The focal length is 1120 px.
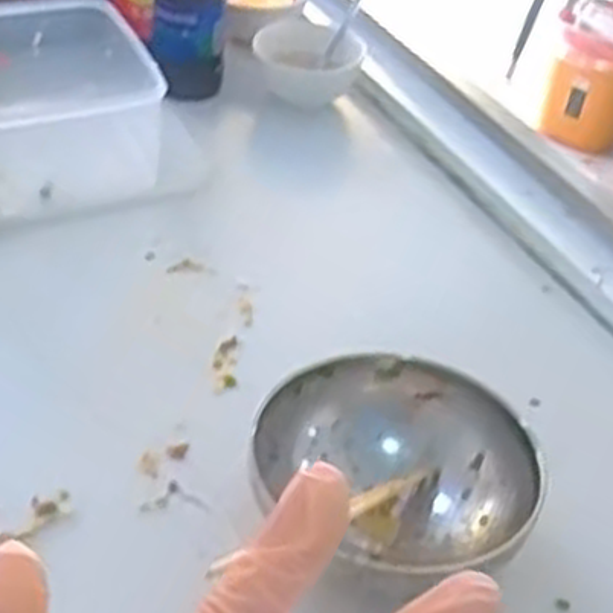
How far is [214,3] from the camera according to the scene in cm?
104.9

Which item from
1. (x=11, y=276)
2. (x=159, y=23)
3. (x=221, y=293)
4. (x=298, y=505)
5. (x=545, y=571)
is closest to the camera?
(x=298, y=505)

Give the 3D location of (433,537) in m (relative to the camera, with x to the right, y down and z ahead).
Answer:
(0.077, 0.140, 0.684)

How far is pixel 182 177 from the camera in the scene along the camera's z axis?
3.183ft

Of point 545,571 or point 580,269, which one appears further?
point 580,269

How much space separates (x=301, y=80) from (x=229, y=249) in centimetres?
22.9

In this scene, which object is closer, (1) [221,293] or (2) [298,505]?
(2) [298,505]

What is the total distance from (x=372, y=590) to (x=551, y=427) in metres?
0.225

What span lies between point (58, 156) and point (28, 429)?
0.262 meters

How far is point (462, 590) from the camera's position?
0.255 metres

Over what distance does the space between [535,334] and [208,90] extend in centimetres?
42.5

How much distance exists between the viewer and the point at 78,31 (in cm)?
104.5

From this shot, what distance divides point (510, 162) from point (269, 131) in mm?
252

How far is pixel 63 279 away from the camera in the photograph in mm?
975

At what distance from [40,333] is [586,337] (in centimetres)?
46.8

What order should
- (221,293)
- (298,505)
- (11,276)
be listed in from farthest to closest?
(11,276)
(221,293)
(298,505)

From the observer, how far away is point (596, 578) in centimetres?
68.1

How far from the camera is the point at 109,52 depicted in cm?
102.8

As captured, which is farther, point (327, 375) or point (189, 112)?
point (189, 112)

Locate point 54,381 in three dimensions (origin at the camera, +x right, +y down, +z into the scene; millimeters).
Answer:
(-231, 69, 1014)

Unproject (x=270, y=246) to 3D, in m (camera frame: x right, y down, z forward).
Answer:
(-0.031, -0.052, 0.966)

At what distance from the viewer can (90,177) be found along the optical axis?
93.5 cm

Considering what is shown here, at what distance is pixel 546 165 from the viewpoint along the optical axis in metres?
0.971
